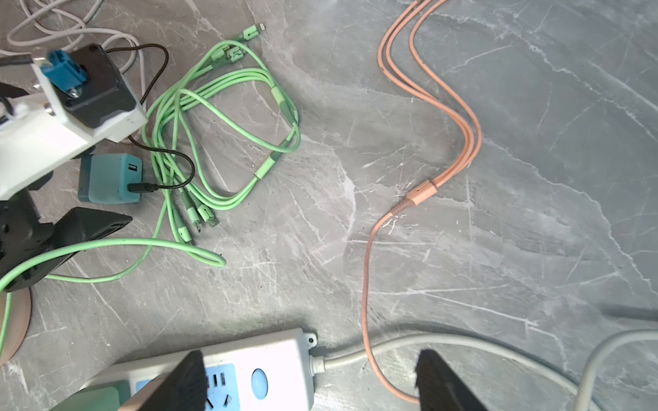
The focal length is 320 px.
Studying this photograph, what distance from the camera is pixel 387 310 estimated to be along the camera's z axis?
10.60 inches

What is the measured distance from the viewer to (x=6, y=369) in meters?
0.286

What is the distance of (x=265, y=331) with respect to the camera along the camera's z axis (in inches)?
10.79

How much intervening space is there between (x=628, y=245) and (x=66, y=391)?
1.594ft

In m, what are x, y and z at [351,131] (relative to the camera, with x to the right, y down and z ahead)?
(0.019, -0.063, 0.283)

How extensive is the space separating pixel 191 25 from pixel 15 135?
19.0 centimetres

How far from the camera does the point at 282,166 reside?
0.285 meters

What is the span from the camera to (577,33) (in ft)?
0.913

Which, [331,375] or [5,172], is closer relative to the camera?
[5,172]

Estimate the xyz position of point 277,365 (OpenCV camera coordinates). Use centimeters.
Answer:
(-4.0, 11.2, 24.3)

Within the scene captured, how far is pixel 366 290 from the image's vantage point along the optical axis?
10.64 inches

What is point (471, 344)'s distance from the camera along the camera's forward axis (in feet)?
0.839

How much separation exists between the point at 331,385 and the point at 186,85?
27.8 centimetres

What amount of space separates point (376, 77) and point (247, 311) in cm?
22.8

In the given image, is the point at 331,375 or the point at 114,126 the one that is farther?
the point at 331,375

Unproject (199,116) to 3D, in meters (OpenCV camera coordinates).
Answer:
(-0.125, -0.080, 0.293)

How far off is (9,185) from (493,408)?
35.9cm

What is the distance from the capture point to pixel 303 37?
0.294 m

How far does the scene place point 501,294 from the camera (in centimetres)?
26.5

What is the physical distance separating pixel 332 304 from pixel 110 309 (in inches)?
7.99
